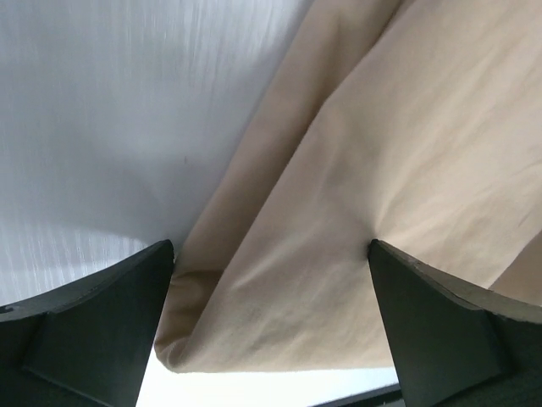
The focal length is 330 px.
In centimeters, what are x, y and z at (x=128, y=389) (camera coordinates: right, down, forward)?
(-4.5, 5.8, 10.5)

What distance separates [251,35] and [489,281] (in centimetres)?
24.3

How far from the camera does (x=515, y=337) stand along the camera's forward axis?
5.8cm

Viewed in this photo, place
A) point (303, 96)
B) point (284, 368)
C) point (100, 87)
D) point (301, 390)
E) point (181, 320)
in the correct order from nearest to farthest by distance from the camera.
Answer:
point (100, 87), point (303, 96), point (181, 320), point (284, 368), point (301, 390)

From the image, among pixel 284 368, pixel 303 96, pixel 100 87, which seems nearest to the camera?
pixel 100 87

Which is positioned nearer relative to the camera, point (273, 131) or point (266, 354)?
point (273, 131)

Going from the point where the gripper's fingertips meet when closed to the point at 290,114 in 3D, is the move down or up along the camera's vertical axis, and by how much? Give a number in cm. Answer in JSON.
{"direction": "up", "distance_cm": 5.3}

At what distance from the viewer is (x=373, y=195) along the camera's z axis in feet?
0.49

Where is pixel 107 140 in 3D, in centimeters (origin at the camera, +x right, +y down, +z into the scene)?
(-5.6, -2.3, 11.4)

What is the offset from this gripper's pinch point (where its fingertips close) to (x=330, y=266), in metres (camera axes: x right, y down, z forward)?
(0.032, 0.012, 0.013)

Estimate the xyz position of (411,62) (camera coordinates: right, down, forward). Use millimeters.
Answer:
(54, -55, 124)

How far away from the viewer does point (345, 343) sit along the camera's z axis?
19.9cm

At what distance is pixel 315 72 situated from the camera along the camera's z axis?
4.80 inches

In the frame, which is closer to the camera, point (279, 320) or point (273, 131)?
point (273, 131)

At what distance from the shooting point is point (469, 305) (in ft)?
0.24

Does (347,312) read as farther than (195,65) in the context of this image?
Yes

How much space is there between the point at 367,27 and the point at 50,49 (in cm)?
10.3

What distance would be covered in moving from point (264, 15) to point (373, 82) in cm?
4.7

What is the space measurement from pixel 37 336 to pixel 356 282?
0.14 m

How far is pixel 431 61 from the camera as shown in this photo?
12.7 centimetres

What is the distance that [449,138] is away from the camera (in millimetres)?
154

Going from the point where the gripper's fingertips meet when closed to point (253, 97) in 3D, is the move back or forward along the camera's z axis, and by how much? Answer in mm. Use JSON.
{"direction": "back", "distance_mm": 27}

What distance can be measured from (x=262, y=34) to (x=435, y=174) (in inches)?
4.27

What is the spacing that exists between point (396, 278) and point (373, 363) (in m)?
0.14

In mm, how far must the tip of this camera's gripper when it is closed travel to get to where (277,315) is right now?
39

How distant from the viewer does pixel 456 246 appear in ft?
0.68

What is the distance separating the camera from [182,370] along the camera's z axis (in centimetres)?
14.9
